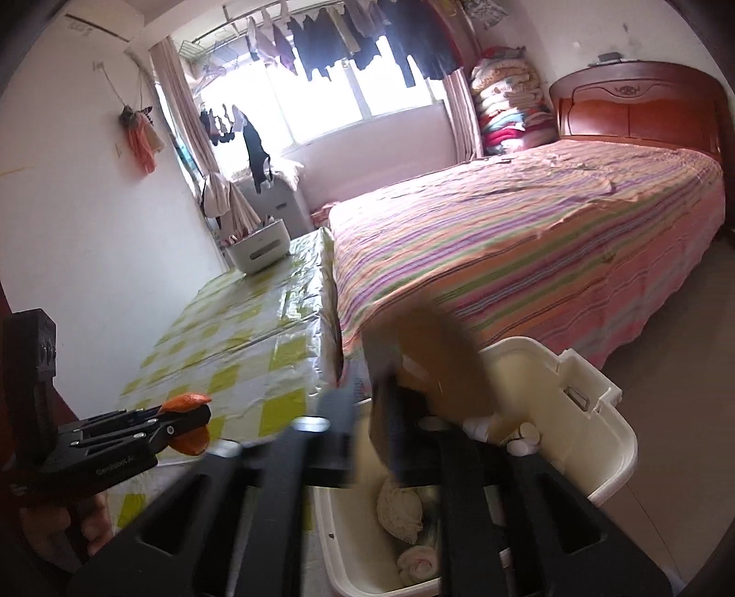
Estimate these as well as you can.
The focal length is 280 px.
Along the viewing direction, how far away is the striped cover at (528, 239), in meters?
0.377
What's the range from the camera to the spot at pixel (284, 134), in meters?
2.327
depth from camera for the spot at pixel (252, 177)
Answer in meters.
1.880
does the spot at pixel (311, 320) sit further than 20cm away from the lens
yep
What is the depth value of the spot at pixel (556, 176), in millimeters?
658
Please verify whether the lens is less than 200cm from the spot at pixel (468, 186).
yep
